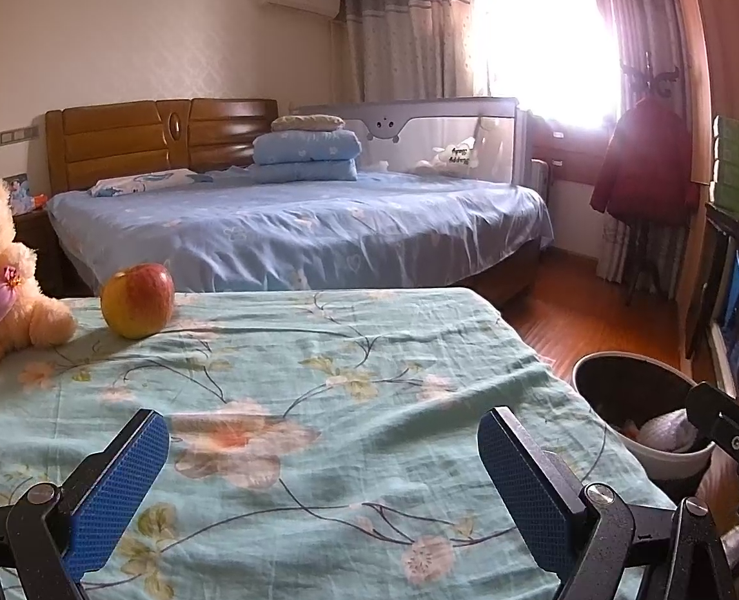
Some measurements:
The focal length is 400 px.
Input: Roughly how far is the surface at [427, 312] from the surface at [76, 72] in the actual scene?
Options: 18.4 feet | 4.0 feet | 8.5 feet
Output: 8.5 feet
Input: How far off is the surface at [564, 250] from whoever took this picture?
Options: 3.9 feet | 2.7 feet | 8.3 feet | 5.7 feet
Output: 8.3 feet
Input: Depth estimate for the surface at [427, 312], please.
Options: 3.1 feet | 1.6 feet
Output: 1.6 feet
Input: Tell me the distance from the viewpoint to the surface at [511, 229].
Options: 2.7 feet | 4.7 feet
Output: 4.7 feet
